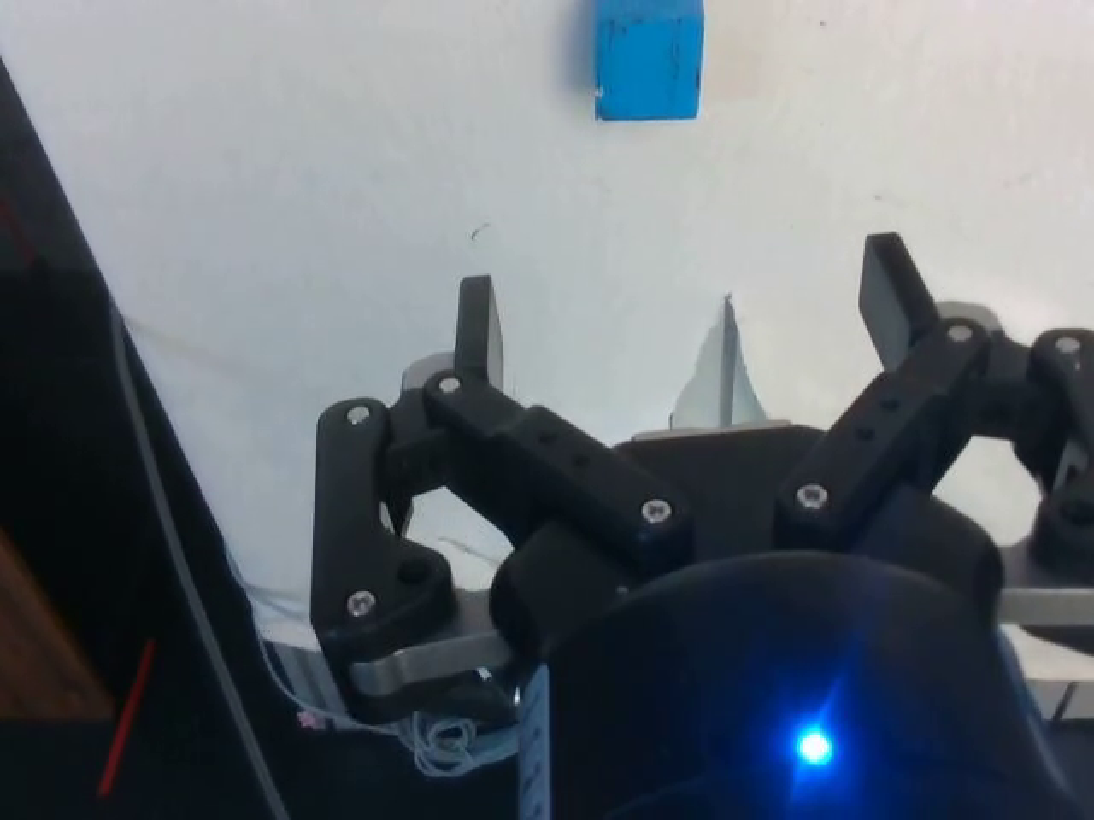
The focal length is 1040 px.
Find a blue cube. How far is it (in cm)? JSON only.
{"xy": [648, 57], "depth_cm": 47.2}
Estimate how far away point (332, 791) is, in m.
1.096
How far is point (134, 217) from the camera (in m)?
0.604
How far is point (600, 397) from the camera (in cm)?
69.2
